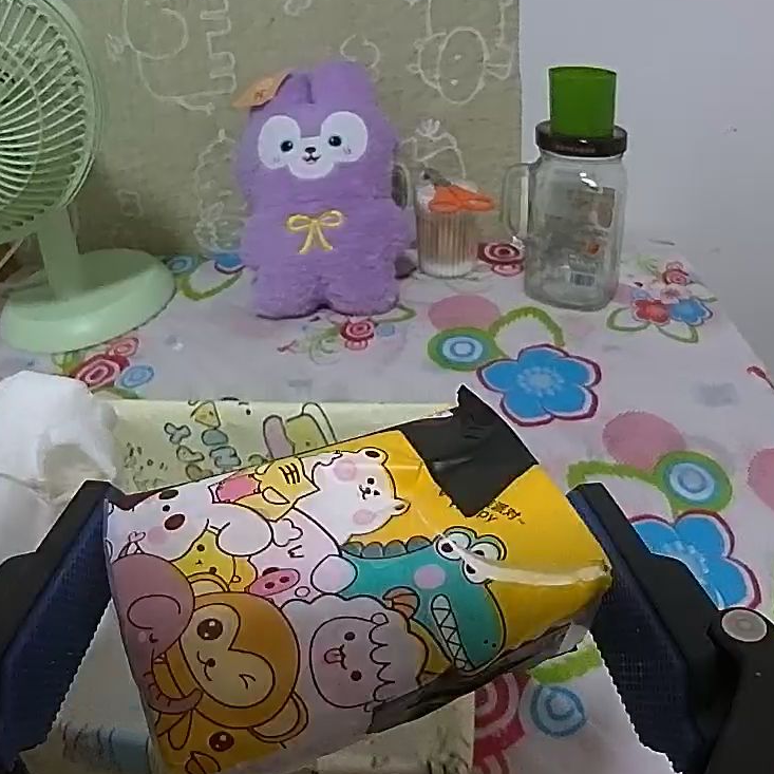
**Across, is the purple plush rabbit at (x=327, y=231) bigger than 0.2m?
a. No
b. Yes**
a

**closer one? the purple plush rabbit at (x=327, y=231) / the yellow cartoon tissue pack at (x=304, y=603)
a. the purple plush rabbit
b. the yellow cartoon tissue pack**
b

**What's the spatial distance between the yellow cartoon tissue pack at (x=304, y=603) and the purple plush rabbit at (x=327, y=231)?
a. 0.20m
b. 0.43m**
b

